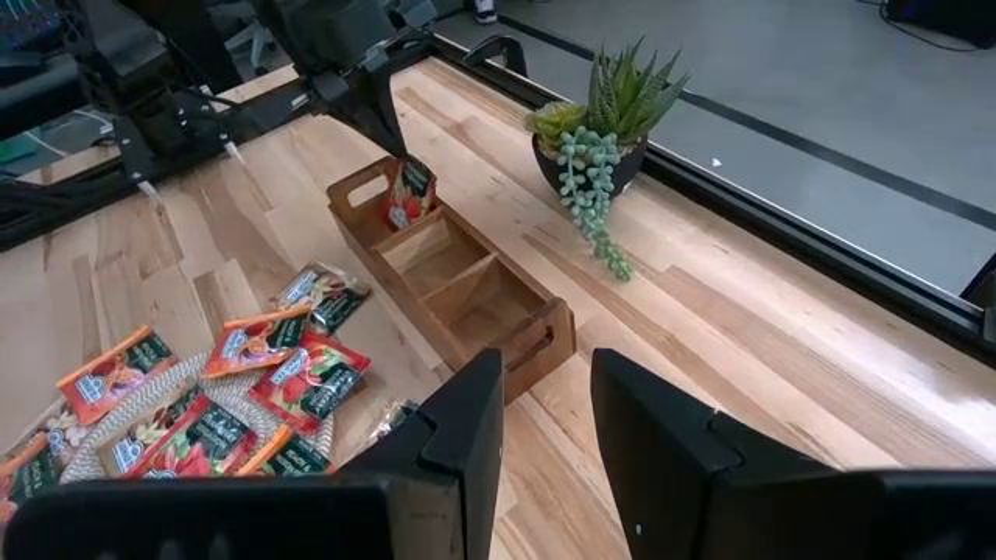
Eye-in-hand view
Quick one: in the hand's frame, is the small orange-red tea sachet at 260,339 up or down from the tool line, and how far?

down: 0.129 meters

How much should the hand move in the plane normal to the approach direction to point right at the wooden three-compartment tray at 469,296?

left: 0.040 meters / down: 0.090 meters

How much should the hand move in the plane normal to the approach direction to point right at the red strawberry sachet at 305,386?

left: 0.157 meters / down: 0.143 meters

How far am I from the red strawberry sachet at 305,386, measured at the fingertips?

0.303 meters

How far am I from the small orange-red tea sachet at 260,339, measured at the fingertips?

0.358 meters

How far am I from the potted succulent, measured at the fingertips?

0.330 meters

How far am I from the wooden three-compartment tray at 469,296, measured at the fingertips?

0.277 meters

